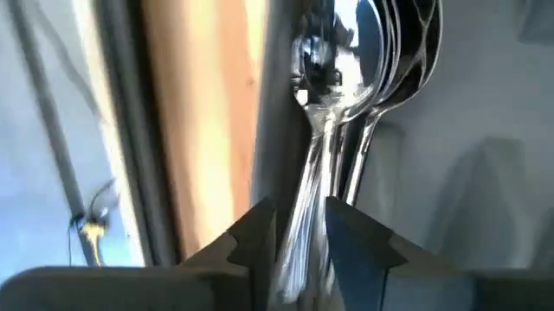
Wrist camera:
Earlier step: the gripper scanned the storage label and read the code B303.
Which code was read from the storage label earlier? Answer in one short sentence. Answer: The code read from the label was B303.
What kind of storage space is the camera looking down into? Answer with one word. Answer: Drawer
How far forward must the end effector still travel before its fingertips come level with the spoon at x=316, y=173? Answer: About 3.4 cm along the axis.
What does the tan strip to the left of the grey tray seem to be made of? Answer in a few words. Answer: It looks like wood.
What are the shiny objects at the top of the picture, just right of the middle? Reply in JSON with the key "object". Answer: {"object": "spoons"}
